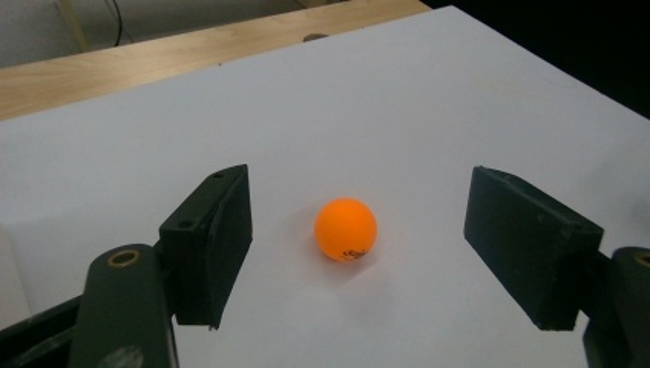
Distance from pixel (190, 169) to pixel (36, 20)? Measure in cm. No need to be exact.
170
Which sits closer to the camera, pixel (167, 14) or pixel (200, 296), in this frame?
pixel (200, 296)
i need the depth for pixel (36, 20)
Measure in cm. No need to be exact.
137
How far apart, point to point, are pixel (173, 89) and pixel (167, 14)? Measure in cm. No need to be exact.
145
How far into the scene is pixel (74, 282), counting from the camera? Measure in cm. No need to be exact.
19
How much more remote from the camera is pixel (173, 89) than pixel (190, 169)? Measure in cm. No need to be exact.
5
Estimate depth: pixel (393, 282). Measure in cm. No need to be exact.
22
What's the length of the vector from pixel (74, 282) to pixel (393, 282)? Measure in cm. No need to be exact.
19
